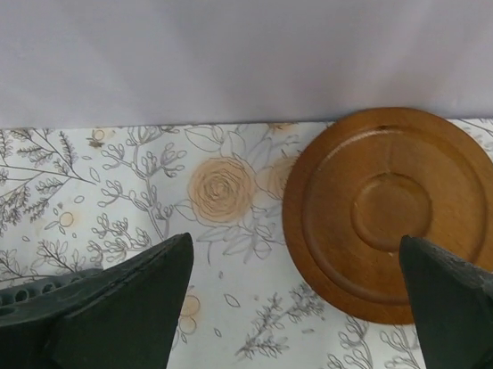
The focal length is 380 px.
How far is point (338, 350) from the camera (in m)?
0.186
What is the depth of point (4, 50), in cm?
16.1
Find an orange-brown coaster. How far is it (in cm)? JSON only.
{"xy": [395, 176], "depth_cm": 19.7}
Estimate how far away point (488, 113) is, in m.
0.200
